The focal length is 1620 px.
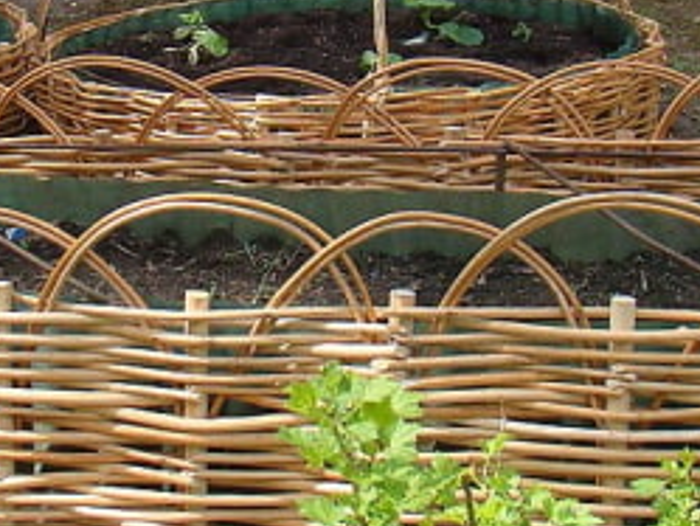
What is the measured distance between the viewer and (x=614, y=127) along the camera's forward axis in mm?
4321

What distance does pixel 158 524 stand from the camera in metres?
2.30

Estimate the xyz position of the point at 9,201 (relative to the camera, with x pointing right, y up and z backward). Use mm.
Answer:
(-676, 123, -3184)

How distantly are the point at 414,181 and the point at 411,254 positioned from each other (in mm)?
188

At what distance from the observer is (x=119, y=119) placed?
164 inches

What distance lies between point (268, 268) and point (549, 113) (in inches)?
44.2

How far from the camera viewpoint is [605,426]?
2197 millimetres

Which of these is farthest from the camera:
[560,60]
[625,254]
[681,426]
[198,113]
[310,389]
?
[560,60]

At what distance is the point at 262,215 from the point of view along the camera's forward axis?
91.0 inches

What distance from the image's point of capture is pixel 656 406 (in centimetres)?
220

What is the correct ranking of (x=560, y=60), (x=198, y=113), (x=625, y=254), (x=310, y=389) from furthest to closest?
1. (x=560, y=60)
2. (x=198, y=113)
3. (x=625, y=254)
4. (x=310, y=389)

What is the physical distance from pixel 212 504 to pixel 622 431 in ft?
1.88

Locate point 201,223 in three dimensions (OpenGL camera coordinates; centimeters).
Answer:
(-31, 8, -338)

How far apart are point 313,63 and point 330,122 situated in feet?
4.47

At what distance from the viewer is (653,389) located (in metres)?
2.15

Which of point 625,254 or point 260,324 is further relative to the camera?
point 625,254

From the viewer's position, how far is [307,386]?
5.04ft

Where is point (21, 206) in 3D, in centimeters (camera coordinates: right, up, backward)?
(-65, 11, -318)

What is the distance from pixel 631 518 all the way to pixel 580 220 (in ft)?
3.36

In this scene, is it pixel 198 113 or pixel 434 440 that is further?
pixel 198 113

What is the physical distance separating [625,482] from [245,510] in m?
0.52

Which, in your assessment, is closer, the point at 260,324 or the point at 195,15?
the point at 260,324

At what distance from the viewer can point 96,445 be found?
2291mm
